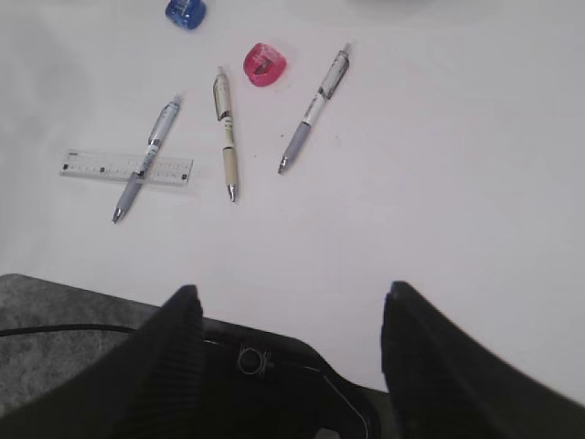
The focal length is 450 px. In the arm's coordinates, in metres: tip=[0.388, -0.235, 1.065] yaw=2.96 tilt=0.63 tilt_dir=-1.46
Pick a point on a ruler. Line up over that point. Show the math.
Ruler: pixel (114, 166)
Where the gripper would land: (351, 285)
Offset right in the picture ≈ -0.244 m
Offset up in the picture ≈ 0.125 m
Picture right, in the arm's axes = (cos(yaw), sin(yaw)) = (cos(2.96), sin(2.96)) = (-0.984, 0.181)
Picture up, in the arm's axes = (-sin(yaw), cos(yaw)) = (-0.181, -0.984)
Move = offset right × picture right + offset up × picture up = -0.244 × (-0.984, 0.181) + 0.125 × (-0.181, -0.984) = (0.217, -0.167) m
Goal = tip + move = (0.388, -0.235) + (0.217, -0.167) = (0.605, -0.402) m
Length of the move = √(0.217² + (-0.167)²) = 0.274 m
Lined up before moving (within 0.02 m)? 0.274 ≥ 0.02, so no
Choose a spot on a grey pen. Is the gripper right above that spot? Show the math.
Grey pen: pixel (340, 66)
Where the gripper would land: (351, 285)
Offset right in the picture ≈ -0.005 m
Offset up in the picture ≈ 0.214 m
Picture right, in the arm's axes = (cos(yaw), sin(yaw)) = (cos(2.96), sin(2.96)) = (-0.984, 0.181)
Picture up, in the arm's axes = (-sin(yaw), cos(yaw)) = (-0.181, -0.984)
Move = offset right × picture right + offset up × picture up = -0.005 × (-0.984, 0.181) + 0.214 × (-0.181, -0.984) = (-0.034, -0.211) m
Goal = tip + move = (0.388, -0.235) + (-0.034, -0.211) = (0.354, -0.446) m
Length of the move = √((-0.034)² + (-0.211)²) = 0.214 m
Lined up (within 0.02 m)? 0.214 ≥ 0.02, so no
